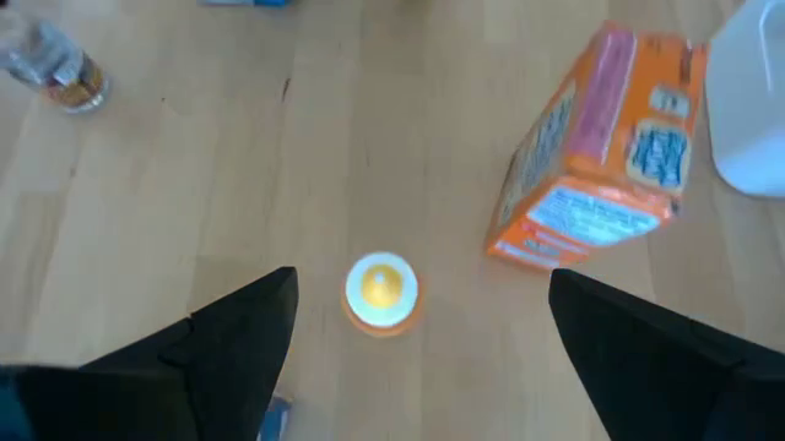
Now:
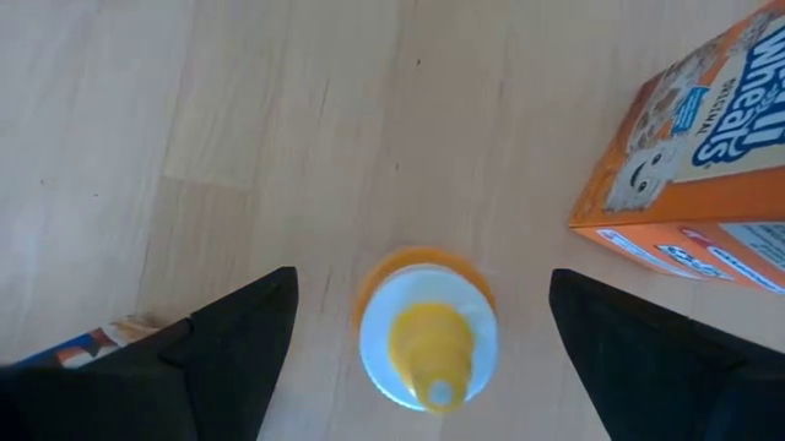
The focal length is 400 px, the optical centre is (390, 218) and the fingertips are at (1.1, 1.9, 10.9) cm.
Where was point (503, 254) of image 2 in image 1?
[441, 279]
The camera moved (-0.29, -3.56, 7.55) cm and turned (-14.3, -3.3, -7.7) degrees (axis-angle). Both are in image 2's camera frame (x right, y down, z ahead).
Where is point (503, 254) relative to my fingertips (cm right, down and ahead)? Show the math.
In image 1: (441, 279)
Lens distortion: small
Without the rotation = (441, 279) rotated by (14.3, 3.3, 7.7) degrees = (462, 187)
Parallax in y = 187 - 254 = -67 px
Pixels from centre = 187 - 218 = -31 px
Depth = (focal length * move down - pixels from centre * move ahead) / parallax = (400 * (-3.56) - (-31) * 7.55) / (-67) = (-1424 - (-234.05)) / (-67) = -1189.95 / (-67) = 17.8 cm
Right of the camera = (x - centre x) * depth / focal length = (503 - 390) * 17.8 / 400 = 5.0 cm
Down from the camera = (y - centre y) * depth / focal length = (254 - 218) * 17.8 / 400 = 1.6 cm
From the fingertips = (right, down, depth) - fingertips = (5.0, 1.6, 17.8) - (1.1, 1.9, 10.9) = (3.9, -0.3, 6.9) cm
Between the fingers? no
